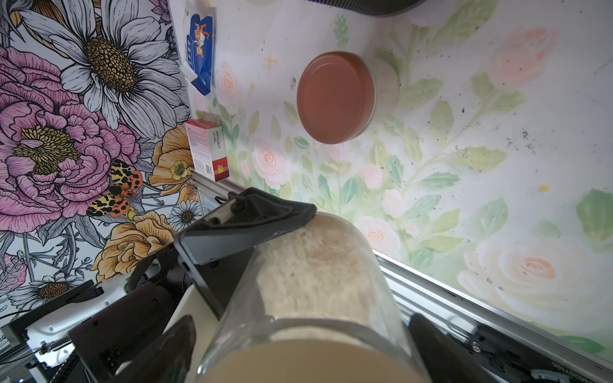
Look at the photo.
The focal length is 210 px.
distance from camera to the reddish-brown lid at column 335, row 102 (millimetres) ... 215
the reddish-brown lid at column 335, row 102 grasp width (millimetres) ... 83
